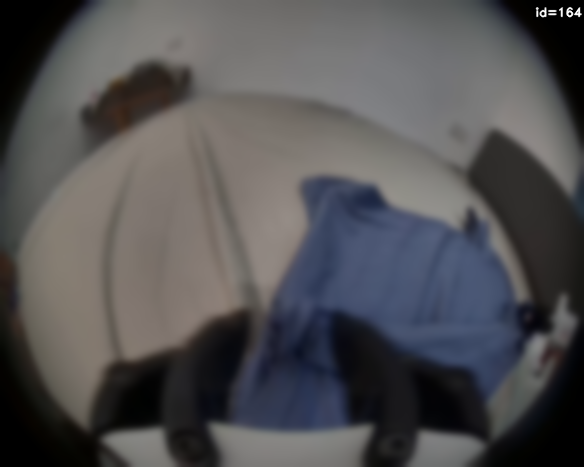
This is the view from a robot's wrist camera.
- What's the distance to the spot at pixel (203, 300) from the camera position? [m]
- 0.147m
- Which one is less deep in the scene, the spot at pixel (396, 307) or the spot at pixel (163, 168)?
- the spot at pixel (396, 307)
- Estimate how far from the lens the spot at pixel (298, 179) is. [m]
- 0.288m
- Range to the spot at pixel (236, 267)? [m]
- 0.175m
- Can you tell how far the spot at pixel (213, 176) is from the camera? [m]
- 0.260m
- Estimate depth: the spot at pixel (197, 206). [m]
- 0.215m
